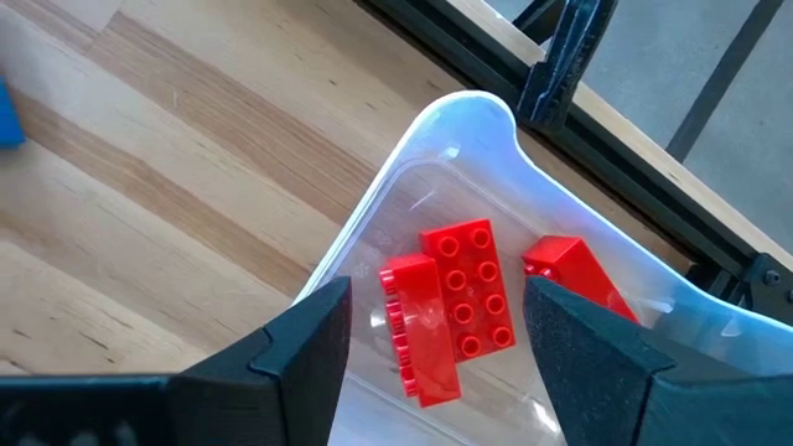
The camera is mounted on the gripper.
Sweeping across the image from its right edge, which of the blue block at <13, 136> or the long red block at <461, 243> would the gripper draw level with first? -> the long red block
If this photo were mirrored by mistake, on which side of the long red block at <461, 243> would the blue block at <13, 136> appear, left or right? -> right
